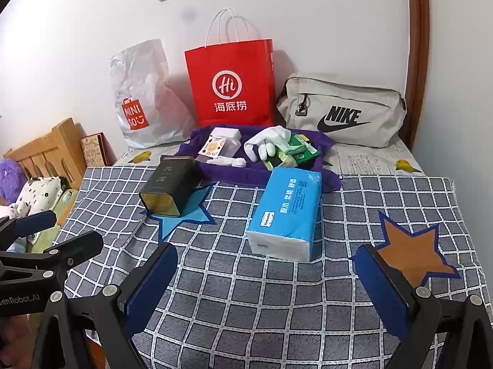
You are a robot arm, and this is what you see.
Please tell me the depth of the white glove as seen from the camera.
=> 18.5 in, roughly.
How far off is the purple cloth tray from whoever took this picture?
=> 17.5 in or so.
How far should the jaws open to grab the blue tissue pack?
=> 3.4 in or so.
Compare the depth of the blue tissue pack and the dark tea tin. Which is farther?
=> That would be the dark tea tin.
